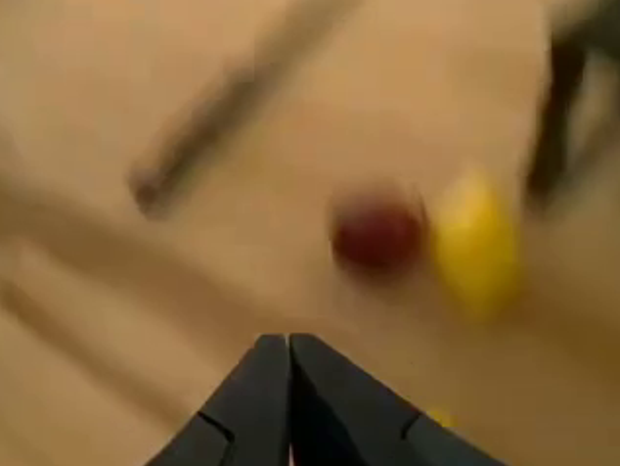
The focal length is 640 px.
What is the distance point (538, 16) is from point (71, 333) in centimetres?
34.0

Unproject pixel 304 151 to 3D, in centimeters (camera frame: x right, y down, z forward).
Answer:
(-0.5, -4.9, 38.9)

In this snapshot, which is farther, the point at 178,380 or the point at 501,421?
the point at 178,380

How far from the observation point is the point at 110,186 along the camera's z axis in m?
0.401

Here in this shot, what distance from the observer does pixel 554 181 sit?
35.8 centimetres

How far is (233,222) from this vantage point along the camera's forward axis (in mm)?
378

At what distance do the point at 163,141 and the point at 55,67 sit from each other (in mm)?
117

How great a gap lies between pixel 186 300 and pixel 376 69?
0.185 m

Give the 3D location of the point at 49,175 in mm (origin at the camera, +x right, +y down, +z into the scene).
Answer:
(-176, -39, 412)

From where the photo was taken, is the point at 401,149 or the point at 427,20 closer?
the point at 401,149

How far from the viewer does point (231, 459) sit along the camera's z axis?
0.062 m

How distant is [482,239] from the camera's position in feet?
1.031

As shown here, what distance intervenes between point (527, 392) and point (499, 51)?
0.659 ft

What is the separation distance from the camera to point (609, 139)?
36.4 cm

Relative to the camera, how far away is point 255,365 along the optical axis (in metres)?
0.090

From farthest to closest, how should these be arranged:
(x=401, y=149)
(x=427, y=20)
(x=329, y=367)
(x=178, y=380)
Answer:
(x=427, y=20)
(x=401, y=149)
(x=178, y=380)
(x=329, y=367)

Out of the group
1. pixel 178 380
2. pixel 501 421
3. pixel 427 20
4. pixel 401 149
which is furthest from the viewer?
pixel 427 20

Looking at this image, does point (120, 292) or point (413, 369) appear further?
point (120, 292)

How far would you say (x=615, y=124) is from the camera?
0.367 m

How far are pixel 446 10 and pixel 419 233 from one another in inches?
6.54

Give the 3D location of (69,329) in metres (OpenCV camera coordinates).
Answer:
(-0.145, 0.058, 0.366)

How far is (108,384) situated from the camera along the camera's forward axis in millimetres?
349

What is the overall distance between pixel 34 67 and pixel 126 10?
80 mm
